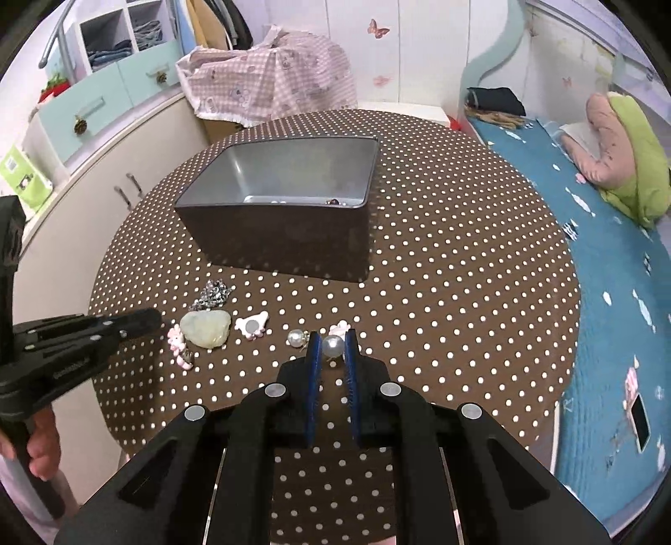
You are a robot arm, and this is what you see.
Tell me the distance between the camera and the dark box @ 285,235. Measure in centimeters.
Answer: roughly 16.2 centimeters
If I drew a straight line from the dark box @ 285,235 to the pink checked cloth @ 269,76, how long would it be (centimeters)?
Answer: roughly 88.6 centimeters
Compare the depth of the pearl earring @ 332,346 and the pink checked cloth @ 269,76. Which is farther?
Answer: the pink checked cloth
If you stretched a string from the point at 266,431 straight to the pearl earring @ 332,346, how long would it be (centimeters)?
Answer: roughly 8.0 centimeters
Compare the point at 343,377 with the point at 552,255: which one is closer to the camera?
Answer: the point at 343,377
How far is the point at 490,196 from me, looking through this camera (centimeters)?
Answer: roughly 23.1 centimeters
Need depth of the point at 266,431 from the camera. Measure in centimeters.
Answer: roughly 6.2 centimeters
